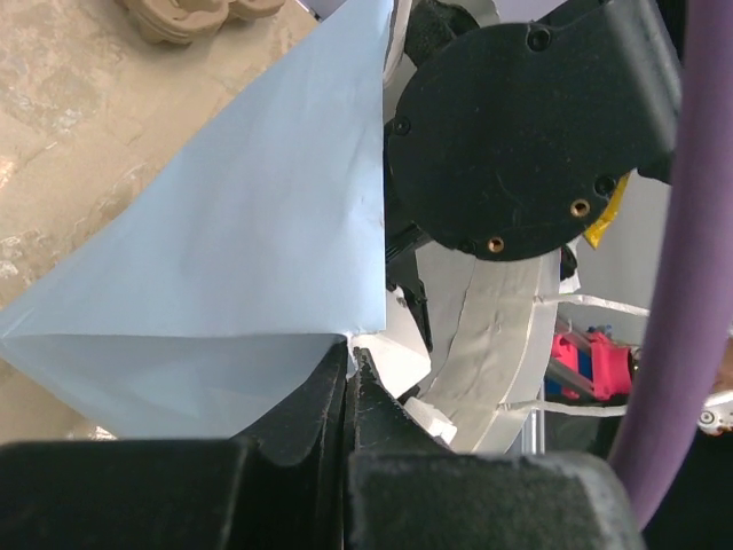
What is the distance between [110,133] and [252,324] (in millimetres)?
363

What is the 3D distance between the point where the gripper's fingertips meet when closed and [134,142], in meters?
0.393

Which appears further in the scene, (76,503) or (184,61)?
(184,61)

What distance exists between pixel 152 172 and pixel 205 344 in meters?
0.330

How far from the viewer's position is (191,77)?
49.2cm

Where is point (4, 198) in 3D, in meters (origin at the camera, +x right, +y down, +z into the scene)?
(-0.291, -0.063, 0.347)

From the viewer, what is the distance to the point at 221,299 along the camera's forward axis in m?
0.165

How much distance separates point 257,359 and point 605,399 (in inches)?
39.74

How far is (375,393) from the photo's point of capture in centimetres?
9.7

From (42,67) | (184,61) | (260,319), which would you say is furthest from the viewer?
(184,61)

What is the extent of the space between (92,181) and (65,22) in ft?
0.511

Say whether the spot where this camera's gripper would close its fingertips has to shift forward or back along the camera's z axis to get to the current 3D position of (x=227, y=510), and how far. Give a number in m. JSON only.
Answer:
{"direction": "back", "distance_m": 0.116}

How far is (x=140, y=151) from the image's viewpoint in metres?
0.432

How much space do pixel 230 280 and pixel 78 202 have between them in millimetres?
308

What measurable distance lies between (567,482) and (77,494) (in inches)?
1.34

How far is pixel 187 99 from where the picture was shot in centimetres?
48.2

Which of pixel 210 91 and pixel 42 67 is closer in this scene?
pixel 42 67

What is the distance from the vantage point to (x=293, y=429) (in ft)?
0.257

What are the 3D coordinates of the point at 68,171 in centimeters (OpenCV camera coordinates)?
(-26.5, -9.3, 38.3)

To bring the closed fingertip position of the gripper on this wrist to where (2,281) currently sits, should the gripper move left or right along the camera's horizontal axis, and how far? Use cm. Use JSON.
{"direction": "left", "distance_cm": 27.3}

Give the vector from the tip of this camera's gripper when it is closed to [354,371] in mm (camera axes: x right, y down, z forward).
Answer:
(3, 0, -32)

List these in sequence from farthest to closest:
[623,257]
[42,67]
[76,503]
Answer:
[623,257], [42,67], [76,503]

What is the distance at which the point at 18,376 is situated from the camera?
328 millimetres

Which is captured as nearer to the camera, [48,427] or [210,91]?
[48,427]

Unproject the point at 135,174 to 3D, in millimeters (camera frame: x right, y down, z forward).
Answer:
(-228, -100, 424)

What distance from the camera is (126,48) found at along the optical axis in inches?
17.56

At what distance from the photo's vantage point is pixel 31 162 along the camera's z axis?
366 millimetres
